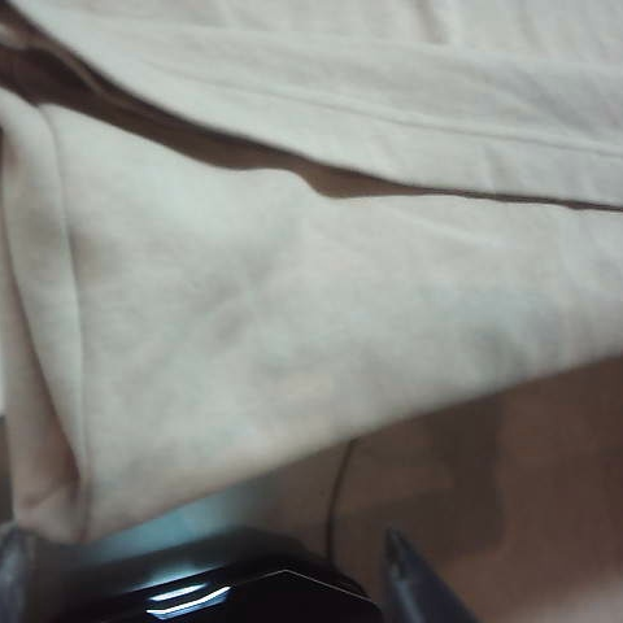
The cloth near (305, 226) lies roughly 9.8 centimetres from the fingertips.
